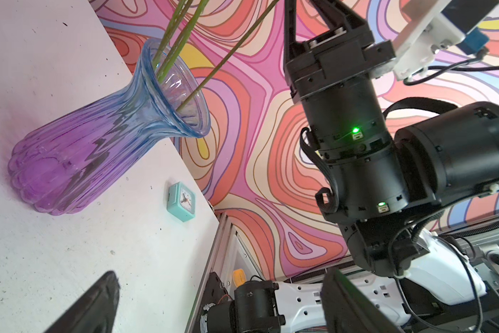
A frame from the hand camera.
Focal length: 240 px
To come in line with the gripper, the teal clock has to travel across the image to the right.
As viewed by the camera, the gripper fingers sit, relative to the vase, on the right.
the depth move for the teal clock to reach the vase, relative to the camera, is closer
